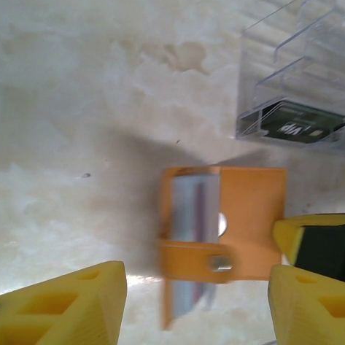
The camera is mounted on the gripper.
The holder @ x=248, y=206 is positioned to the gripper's right.
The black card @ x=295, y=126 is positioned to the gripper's right.
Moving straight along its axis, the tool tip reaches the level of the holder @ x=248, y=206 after 14.8 cm.
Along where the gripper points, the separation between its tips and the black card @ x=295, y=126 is 18.9 cm.
